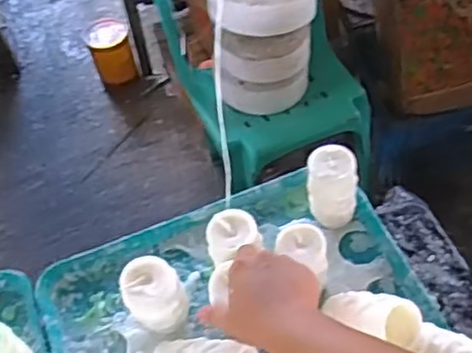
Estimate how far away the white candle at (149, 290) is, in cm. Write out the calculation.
Endpoints: (154, 256), (154, 334)
Real size ≈ 9.2 cm
Size in pixels = 334 - 256 = 78 px
Focal length ≈ 640 px
Distance from the camera = focal length * real size / size in pixels = 640 * 9.2 / 78 = 75.5 cm
